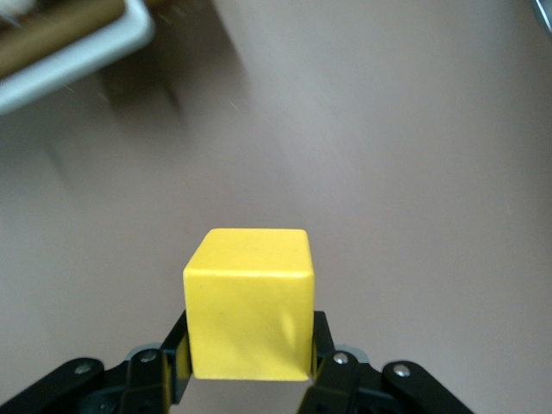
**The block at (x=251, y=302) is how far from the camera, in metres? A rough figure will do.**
0.13 m

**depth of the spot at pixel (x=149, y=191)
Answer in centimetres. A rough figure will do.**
41 cm

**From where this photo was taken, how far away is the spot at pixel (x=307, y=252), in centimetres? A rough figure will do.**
15 cm

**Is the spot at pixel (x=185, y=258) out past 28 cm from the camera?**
Yes

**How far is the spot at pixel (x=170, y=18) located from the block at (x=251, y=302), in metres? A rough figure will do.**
0.41 m

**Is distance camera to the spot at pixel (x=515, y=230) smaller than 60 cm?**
Yes

